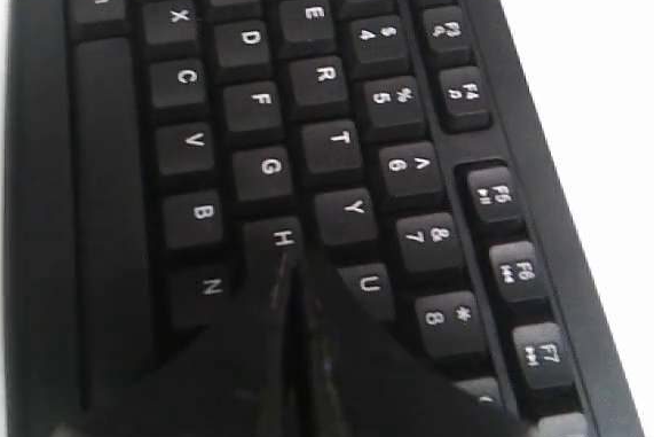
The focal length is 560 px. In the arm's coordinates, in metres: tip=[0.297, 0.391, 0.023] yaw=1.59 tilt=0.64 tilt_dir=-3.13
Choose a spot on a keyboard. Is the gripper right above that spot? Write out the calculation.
Keyboard: pixel (243, 85)
Where the gripper would land: (291, 322)
Gap right in the image ≈ -0.014 m
Gap up in the image ≈ 0.061 m
Image right, in the arm's axes = (cos(yaw), sin(yaw)) = (cos(1.59), sin(1.59)) = (-0.019, 1.000)
Image up, in the arm's axes = (-sin(yaw), cos(yaw)) = (-1.000, -0.019)
Move = gap right * image right + gap up * image up = -0.014 * (-0.019, 1.000) + 0.061 * (-1.000, -0.019) = (-0.061, -0.015) m
Goal = tip + move = (0.297, 0.391) + (-0.061, -0.015) = (0.236, 0.376) m
Length of the move = sqrt((-0.061)^2 + (-0.015)^2) = 0.063 m
Lined up (within 0.02 m)? 0.063 >= 0.02, so no
